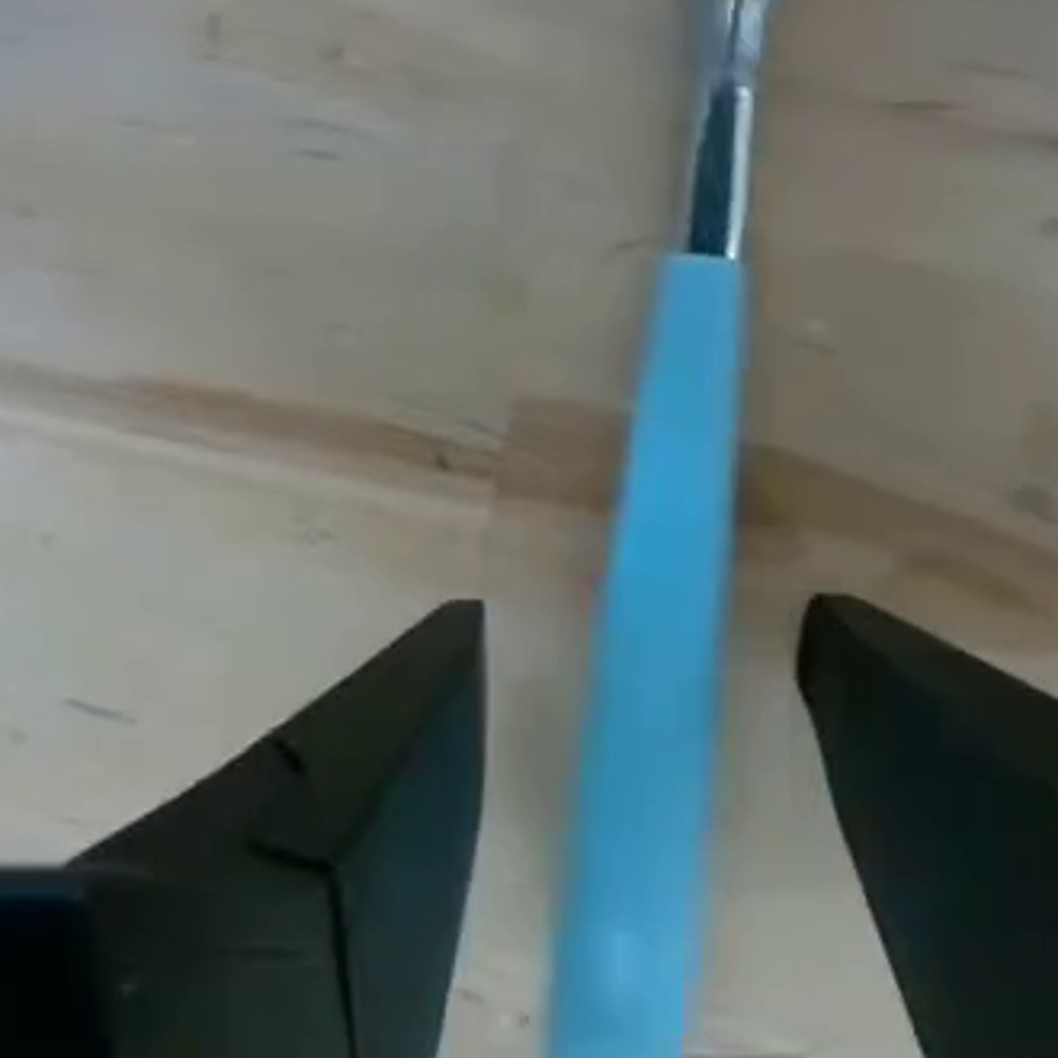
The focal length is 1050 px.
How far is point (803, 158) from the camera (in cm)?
8.9
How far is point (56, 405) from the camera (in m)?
0.11
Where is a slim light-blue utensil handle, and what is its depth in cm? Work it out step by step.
Location: (626, 953)
Opposite edges: (595, 654), (720, 667)
Apparent size = sqrt((720 - 595)^2 + (667 - 654)^2) = 126 px
Actual size: about 1.1 cm
Distance from the camera = focal length * actual size / apparent size = 1050 * 1.1 / 126 = 9.2 cm
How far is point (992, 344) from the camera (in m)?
0.09
